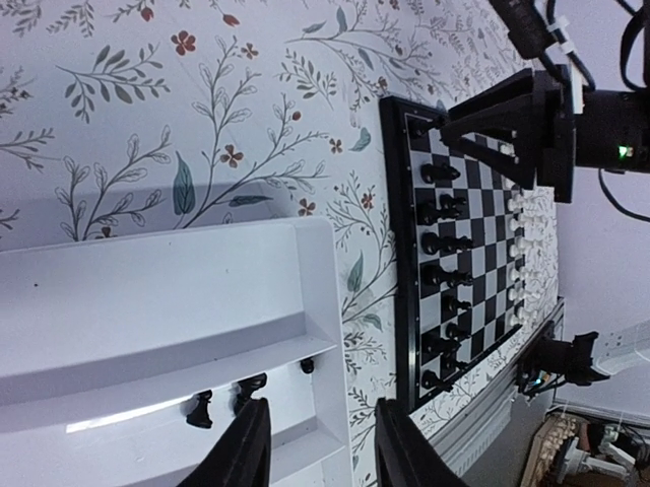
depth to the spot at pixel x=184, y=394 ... 6 in
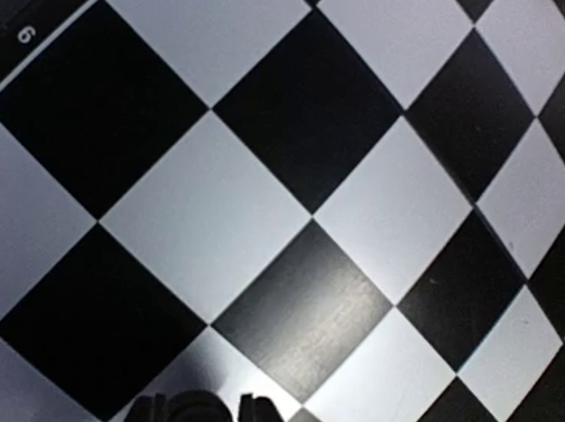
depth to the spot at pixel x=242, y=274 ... 4 in
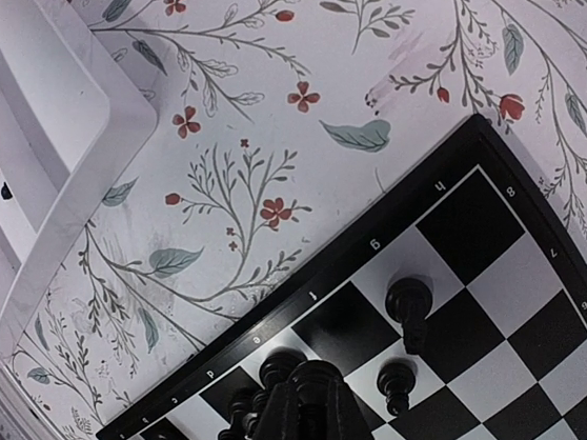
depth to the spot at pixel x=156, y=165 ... 6 in
